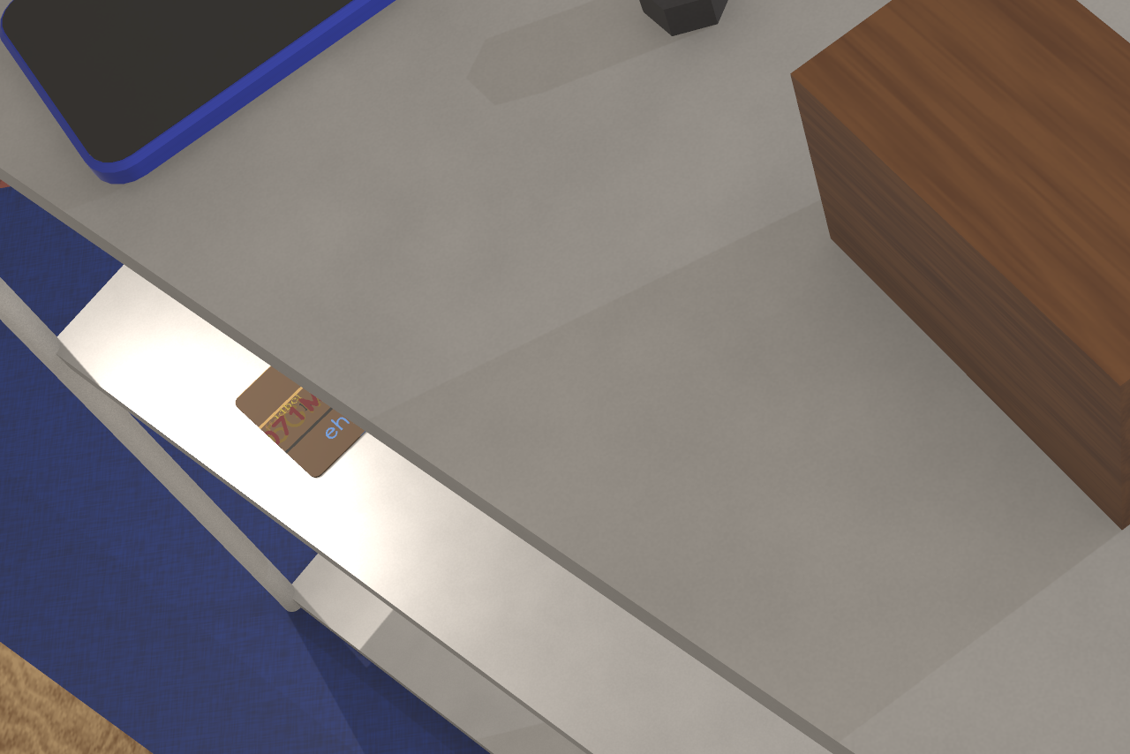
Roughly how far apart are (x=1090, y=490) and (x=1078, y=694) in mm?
40

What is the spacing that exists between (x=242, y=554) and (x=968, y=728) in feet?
2.167

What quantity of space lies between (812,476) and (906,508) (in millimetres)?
20

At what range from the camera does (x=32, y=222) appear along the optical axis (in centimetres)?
122.2

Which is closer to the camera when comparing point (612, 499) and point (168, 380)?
point (612, 499)

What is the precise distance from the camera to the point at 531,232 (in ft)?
1.445

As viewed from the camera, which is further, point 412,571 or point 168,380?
point 168,380

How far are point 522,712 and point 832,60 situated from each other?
0.642 meters

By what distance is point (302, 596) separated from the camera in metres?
1.028

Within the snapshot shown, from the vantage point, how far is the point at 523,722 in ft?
3.157

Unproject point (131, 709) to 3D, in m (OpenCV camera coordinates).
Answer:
(-0.231, 0.178, 1.036)

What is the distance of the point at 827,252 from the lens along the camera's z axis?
1.373 ft

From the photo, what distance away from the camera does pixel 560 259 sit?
435 mm

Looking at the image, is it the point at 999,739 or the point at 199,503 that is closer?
the point at 999,739

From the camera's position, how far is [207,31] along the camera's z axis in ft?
1.591

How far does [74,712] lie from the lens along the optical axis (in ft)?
2.400

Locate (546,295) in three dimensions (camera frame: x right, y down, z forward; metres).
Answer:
(-0.004, -0.018, 0.431)

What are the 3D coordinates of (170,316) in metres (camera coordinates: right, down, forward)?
(-0.162, -0.025, 0.798)

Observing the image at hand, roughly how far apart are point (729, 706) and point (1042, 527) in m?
0.295

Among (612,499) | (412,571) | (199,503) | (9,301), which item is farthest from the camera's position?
(199,503)

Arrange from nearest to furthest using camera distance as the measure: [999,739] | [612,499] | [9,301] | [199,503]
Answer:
1. [999,739]
2. [612,499]
3. [9,301]
4. [199,503]

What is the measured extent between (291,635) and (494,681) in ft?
1.213

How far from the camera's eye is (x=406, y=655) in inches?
39.22
